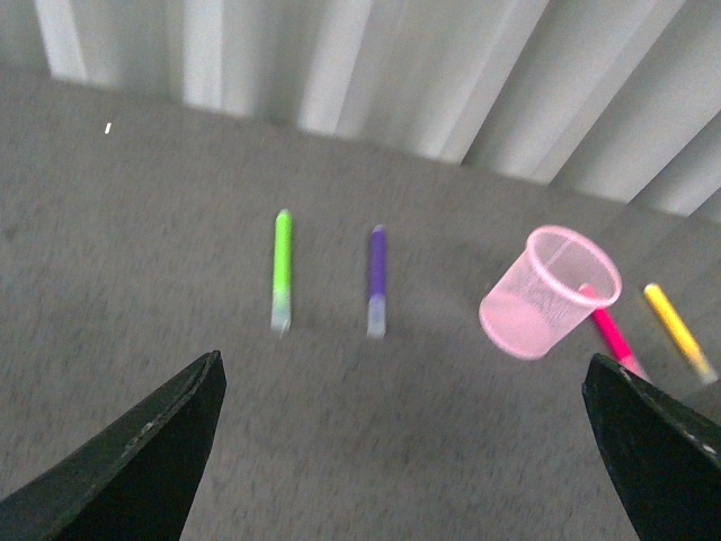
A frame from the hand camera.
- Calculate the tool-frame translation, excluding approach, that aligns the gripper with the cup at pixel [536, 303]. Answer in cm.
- 14.2 centimetres right, then 14.2 centimetres down.
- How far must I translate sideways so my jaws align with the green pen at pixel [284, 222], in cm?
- 8.3 centimetres left.
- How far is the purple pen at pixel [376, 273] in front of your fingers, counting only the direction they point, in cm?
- 30.7 centimetres.
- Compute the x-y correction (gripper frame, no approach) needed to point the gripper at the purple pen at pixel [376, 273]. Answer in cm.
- 0.8 centimetres right, then 14.8 centimetres down.
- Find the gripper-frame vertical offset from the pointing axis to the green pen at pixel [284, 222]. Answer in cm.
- 10.6 centimetres down.
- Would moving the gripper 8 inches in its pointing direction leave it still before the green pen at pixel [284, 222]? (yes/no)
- Yes.
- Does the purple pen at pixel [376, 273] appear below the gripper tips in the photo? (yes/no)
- No.
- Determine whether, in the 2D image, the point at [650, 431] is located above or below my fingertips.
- Below.
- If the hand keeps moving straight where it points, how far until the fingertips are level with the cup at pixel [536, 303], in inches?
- 9.5 inches.
